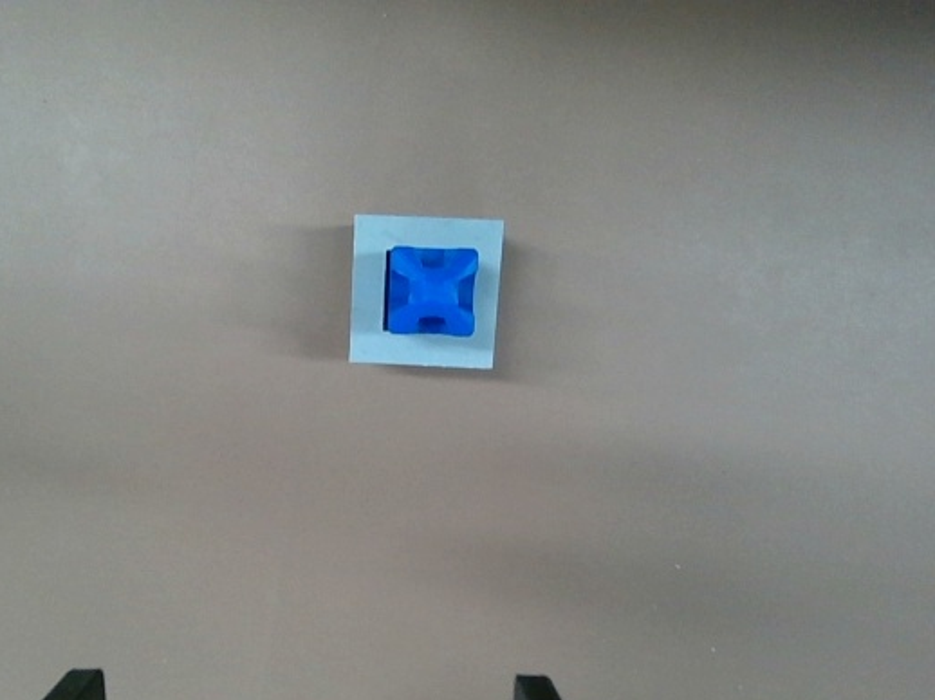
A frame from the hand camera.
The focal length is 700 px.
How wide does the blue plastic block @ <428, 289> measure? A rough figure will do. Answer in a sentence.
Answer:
The width across the blue plastic block @ <428, 289> works out to 5 cm.
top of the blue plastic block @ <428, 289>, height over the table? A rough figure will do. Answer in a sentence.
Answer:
Measured up from the table, the highest point of the blue plastic block @ <428, 289> is at 15 cm.
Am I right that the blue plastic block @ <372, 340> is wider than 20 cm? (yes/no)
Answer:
No
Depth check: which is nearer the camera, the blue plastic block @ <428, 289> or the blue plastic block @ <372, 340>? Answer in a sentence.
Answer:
Looking at the blue plastic block @ <428, 289> and the blue plastic block @ <372, 340>, what sits nearer the lens is the blue plastic block @ <428, 289>.
